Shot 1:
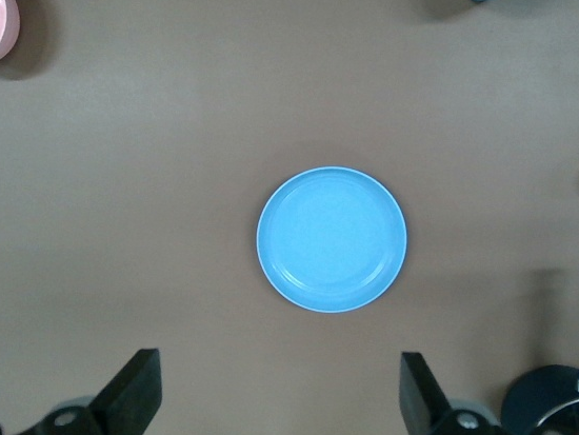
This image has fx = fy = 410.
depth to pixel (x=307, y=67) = 52.3 centimeters
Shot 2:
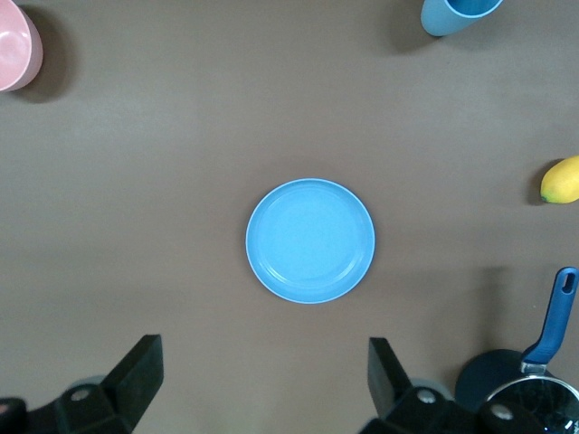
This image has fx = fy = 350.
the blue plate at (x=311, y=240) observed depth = 55.7 centimeters
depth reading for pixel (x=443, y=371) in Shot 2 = 59.9 centimeters
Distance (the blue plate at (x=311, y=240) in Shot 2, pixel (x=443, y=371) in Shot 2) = 32.9 centimeters
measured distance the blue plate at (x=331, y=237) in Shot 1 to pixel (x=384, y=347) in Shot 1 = 18.2 centimeters
